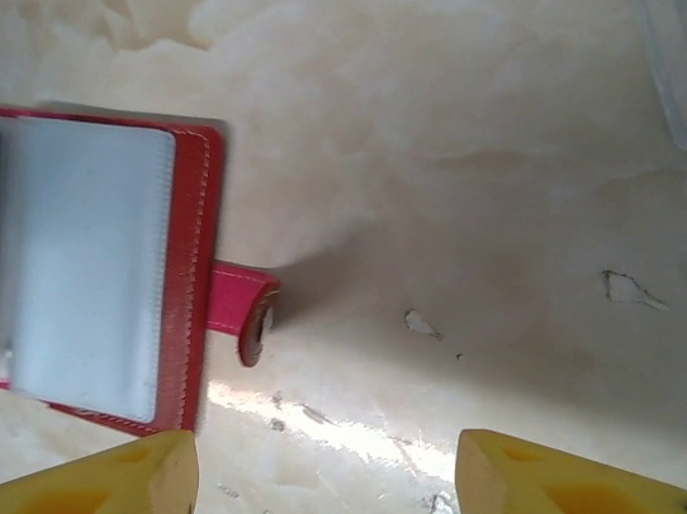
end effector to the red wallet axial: 7.6 cm
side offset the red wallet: Left: 7.0 cm
